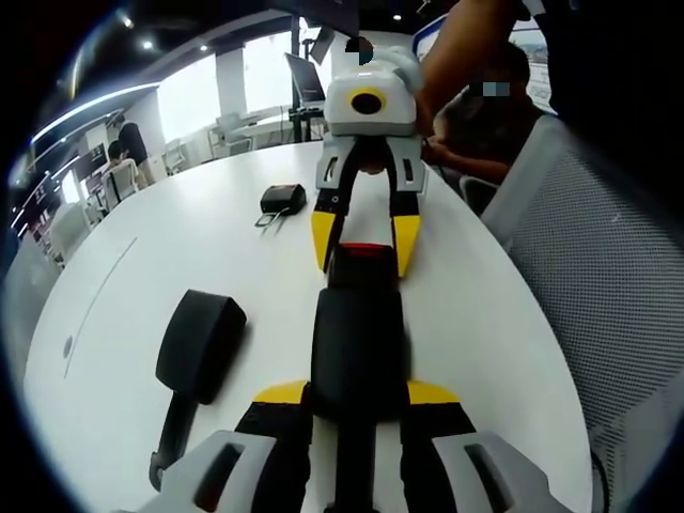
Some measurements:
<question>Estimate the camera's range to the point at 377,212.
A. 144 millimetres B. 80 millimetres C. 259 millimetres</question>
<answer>C</answer>
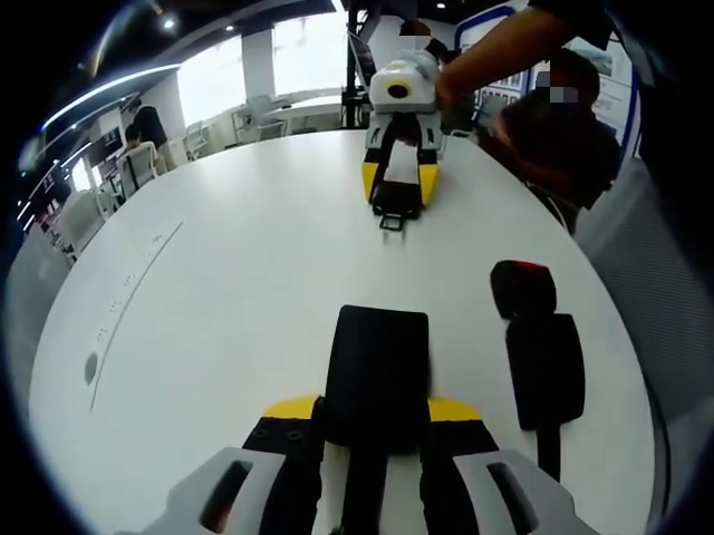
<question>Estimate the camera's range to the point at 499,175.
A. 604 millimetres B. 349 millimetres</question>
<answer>B</answer>
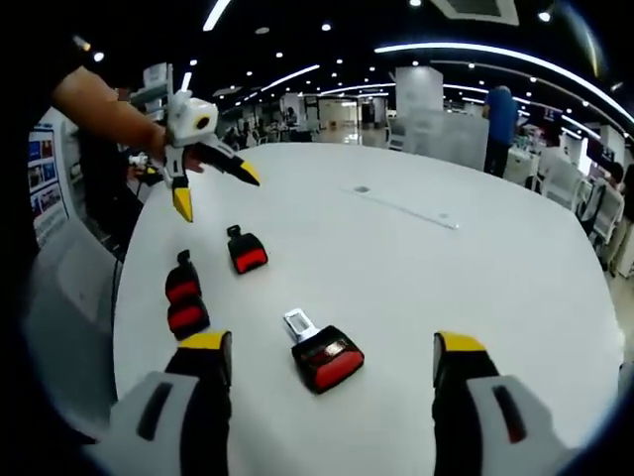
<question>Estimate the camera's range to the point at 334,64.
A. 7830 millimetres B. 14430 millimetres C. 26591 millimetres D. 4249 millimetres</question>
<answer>D</answer>
